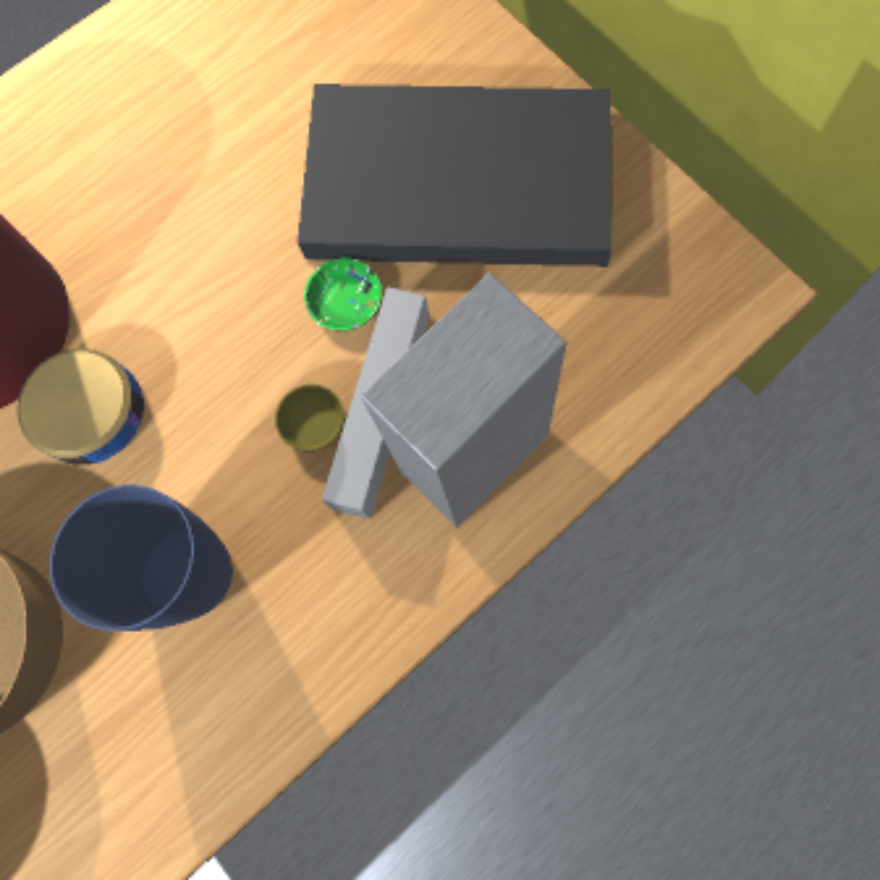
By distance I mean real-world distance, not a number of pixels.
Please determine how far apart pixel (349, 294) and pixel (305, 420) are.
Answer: 4.3 inches.
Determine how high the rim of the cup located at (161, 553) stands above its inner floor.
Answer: 4.8 inches.
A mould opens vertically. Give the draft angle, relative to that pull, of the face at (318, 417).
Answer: 89 degrees.
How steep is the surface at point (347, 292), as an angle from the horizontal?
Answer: 0 degrees.
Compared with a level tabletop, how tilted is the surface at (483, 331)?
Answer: 0 degrees.
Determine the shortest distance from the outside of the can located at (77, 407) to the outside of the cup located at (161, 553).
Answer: 2.8 inches.
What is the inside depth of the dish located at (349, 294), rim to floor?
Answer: 0.4 inches.
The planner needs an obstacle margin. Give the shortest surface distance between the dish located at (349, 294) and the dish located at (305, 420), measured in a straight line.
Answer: 1.8 inches.
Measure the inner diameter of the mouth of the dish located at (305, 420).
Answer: 1.9 inches.
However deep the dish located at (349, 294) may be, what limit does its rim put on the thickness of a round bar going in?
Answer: 2.2 inches.
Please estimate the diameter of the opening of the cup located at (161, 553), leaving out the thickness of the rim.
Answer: 3.3 inches.
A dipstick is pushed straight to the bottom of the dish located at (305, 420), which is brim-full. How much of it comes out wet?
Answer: 0.6 inches.
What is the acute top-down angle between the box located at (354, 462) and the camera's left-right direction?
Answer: 75 degrees.
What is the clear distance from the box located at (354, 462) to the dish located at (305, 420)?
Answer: 0.3 inches.
